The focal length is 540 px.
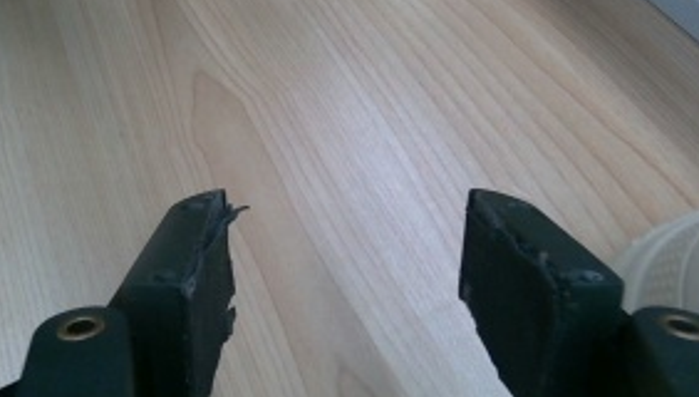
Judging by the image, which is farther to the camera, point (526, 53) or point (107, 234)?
point (526, 53)

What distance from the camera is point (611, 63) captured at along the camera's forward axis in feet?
0.703

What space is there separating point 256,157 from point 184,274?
5.01 inches

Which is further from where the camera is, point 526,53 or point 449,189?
point 526,53

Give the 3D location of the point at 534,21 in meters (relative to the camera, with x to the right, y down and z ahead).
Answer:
(0.074, -0.072, 0.224)

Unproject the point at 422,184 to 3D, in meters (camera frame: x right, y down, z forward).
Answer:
(0.025, -0.005, 0.189)

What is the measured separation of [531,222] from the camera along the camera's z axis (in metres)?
0.090

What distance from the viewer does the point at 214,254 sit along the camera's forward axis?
0.264 ft

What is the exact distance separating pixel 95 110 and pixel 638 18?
0.219 metres

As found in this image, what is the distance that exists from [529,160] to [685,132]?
5.6 cm

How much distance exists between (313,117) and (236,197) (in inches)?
1.67

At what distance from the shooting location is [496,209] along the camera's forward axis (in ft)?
0.310

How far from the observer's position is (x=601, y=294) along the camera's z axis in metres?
0.073

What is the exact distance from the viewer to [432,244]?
7.05 inches

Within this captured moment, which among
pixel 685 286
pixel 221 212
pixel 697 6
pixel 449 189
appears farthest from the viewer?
pixel 697 6

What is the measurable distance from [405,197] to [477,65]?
0.213 feet

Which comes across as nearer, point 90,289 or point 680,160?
point 90,289

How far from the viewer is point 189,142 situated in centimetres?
19.8

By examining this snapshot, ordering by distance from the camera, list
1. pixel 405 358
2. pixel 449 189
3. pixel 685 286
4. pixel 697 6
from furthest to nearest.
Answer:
1. pixel 697 6
2. pixel 449 189
3. pixel 405 358
4. pixel 685 286

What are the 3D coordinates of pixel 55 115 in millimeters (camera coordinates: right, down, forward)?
(-117, -33, 204)

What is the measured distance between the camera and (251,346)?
16.3 cm

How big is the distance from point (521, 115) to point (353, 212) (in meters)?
0.073

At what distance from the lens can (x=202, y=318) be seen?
73mm
